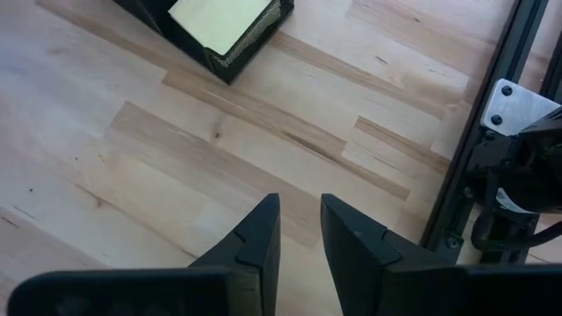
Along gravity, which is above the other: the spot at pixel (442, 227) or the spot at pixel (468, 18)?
The spot at pixel (442, 227).
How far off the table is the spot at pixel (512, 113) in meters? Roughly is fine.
0.03 meters.
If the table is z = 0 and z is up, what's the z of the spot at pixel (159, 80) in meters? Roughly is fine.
0.00 meters.
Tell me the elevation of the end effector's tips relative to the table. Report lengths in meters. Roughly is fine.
0.15 meters.
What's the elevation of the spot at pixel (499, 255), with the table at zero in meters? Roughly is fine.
0.02 meters.
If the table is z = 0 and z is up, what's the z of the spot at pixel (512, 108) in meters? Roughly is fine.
0.03 meters.
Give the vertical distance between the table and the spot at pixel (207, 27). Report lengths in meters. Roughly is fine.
0.05 meters.
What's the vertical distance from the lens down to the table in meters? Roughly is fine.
0.26 meters.
